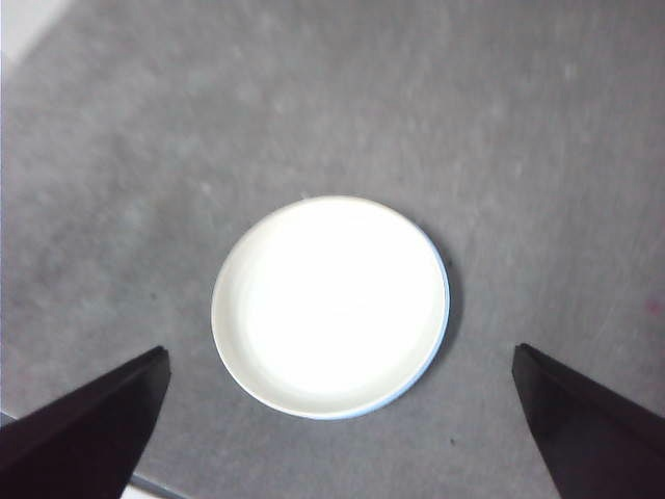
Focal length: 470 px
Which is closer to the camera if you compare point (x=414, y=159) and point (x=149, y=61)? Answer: Point (x=414, y=159).
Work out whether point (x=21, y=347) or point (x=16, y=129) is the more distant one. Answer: Point (x=16, y=129).
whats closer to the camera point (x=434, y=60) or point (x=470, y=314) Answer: Point (x=470, y=314).
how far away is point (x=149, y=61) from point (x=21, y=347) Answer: ~41.8 centimeters.
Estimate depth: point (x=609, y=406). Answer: ~8.8 centimeters.
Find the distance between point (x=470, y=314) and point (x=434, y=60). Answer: ~30.8 centimeters.
